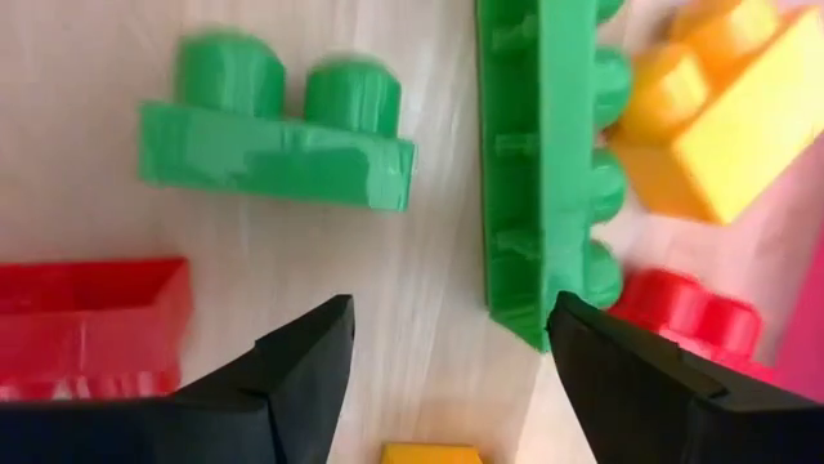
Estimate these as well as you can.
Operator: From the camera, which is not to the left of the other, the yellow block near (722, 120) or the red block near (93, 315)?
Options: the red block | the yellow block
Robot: the yellow block
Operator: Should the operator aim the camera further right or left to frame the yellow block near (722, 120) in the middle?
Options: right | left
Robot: right
